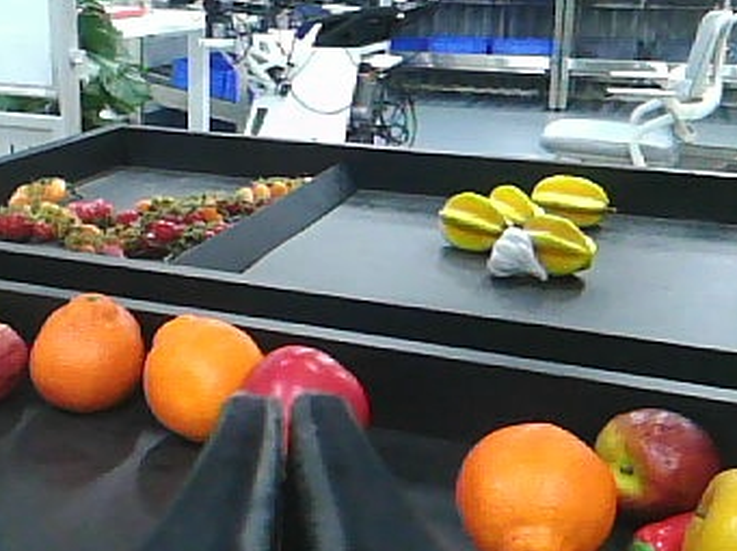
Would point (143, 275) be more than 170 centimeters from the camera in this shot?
no

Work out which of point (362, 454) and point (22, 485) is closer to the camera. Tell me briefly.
Point (362, 454), I think.

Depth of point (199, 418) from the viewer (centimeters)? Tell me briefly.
Point (199, 418) sits about 80 centimeters away.

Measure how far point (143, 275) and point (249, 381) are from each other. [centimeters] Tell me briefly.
It comes to 29 centimeters.

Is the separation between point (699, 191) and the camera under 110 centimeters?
no

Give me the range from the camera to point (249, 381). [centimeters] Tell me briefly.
Estimated at 77 centimeters.

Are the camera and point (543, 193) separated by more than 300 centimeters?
no

